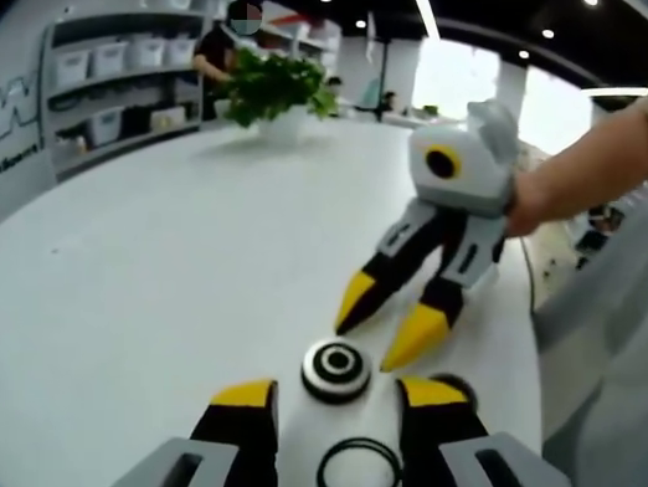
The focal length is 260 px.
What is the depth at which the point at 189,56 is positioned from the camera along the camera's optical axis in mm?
1586

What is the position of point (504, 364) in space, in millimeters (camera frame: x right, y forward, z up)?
(147, 161, -97)

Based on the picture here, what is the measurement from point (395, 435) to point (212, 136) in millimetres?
1105

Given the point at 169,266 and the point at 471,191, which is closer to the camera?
the point at 471,191

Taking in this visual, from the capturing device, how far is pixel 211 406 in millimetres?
78

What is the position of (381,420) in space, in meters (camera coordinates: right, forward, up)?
(0.035, 0.131, -0.107)

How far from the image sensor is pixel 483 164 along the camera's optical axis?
0.142 metres

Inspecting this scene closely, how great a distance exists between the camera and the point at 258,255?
0.269 m

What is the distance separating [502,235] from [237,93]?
0.718m

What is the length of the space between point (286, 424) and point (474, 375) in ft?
0.454

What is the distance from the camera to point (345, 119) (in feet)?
5.140

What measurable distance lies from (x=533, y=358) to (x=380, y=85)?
2.015 m

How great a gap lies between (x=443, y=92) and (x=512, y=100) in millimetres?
1340

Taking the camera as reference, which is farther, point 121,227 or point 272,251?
point 121,227

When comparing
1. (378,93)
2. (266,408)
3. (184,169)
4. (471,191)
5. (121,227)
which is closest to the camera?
(266,408)

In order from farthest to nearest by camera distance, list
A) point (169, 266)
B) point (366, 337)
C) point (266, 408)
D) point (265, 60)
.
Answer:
point (265, 60)
point (169, 266)
point (366, 337)
point (266, 408)

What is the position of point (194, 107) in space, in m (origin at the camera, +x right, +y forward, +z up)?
(-1.355, 2.257, 1.434)

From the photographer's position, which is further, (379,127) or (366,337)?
(379,127)

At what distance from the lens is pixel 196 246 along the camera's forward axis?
0.908 ft

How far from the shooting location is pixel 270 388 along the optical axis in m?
0.095

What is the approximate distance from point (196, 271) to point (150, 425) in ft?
0.514

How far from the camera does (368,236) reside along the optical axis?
12.46 inches

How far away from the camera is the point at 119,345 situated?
15.2 centimetres
